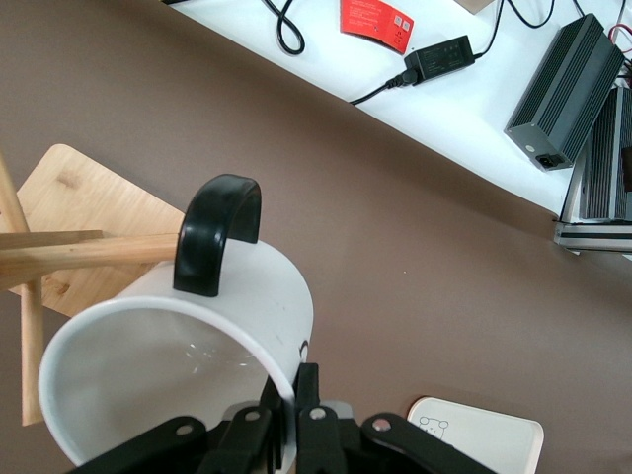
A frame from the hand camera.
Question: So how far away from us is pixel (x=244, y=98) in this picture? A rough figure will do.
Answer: ~48 cm

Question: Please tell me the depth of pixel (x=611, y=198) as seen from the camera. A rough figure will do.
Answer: ~68 cm

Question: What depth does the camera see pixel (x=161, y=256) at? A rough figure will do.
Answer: ~15 cm

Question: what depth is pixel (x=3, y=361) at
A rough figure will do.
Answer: ~40 cm

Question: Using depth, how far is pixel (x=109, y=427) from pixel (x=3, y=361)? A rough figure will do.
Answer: ~35 cm

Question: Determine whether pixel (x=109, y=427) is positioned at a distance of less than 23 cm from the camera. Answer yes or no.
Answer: yes

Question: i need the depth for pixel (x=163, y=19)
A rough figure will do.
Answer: ~45 cm

